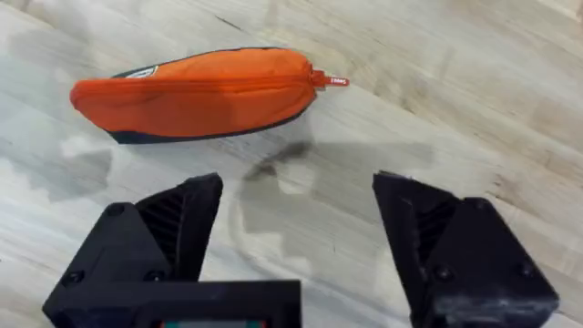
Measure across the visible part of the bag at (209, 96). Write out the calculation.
True size ≈ 8.2 cm
Endpoints: (203, 54), (216, 137)
Size in the image = √((216 - 203)² + (137 - 54)²) = 84 px
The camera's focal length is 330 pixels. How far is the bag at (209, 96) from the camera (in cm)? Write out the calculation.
Distance from the camera = focal length · true size / size in the image = 330 · 8.2 / 84 = 32.2 cm
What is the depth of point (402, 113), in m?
0.387
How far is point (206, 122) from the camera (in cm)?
33.0
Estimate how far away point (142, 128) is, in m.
0.338
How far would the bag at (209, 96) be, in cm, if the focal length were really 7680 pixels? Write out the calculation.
Distance from the camera = focal length · true size / size in the image = 7680 · 8.2 / 84 = 749.7 cm
